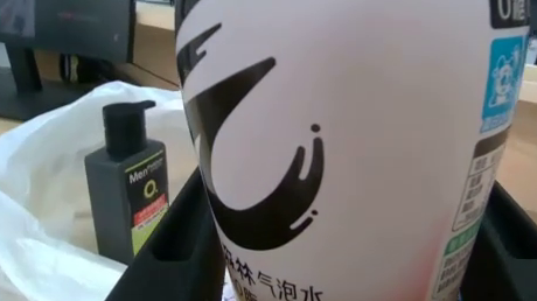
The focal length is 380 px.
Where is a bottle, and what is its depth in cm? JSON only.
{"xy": [344, 137], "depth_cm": 5.8}
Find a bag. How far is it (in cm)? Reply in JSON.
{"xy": [18, 219], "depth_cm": 28.2}
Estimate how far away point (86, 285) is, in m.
0.269
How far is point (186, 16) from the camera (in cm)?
6.3
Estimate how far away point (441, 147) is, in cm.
6.0
